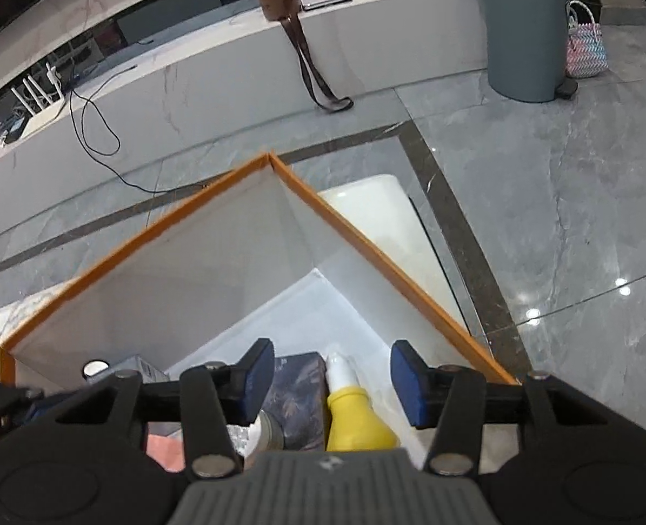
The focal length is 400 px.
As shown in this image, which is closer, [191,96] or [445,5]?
[445,5]

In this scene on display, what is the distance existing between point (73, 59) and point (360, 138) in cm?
104.2

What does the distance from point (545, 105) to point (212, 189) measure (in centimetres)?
109.6

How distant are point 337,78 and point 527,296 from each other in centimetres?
81.8

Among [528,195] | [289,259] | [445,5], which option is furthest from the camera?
[445,5]

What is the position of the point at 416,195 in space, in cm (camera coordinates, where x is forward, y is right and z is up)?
(88.2, 20.9, 15.0)

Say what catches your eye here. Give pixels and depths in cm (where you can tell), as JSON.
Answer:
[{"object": "bottle", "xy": [353, 422], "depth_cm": 20.4}, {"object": "card", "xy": [297, 397], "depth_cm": 22.6}, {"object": "grey bin", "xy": [526, 30], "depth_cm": 82.0}, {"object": "jar", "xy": [264, 435], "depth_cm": 18.9}, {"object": "small clear box", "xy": [136, 365]}, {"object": "grey tiled floor", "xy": [610, 213], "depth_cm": 71.6}]

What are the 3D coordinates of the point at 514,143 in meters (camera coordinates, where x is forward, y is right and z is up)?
(0.904, 0.479, 0.298)

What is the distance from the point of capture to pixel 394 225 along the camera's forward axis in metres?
0.313

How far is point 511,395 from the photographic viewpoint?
0.085 metres

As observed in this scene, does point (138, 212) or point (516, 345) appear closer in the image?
point (516, 345)

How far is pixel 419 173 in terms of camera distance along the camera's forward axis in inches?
36.15

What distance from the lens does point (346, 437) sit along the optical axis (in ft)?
0.652

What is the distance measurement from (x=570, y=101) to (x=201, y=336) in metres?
1.171

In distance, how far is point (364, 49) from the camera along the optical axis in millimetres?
1047

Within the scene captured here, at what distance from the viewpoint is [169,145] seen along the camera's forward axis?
1205 millimetres

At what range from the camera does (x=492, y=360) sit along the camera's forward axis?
12.3cm

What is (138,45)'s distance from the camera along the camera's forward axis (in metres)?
1.197
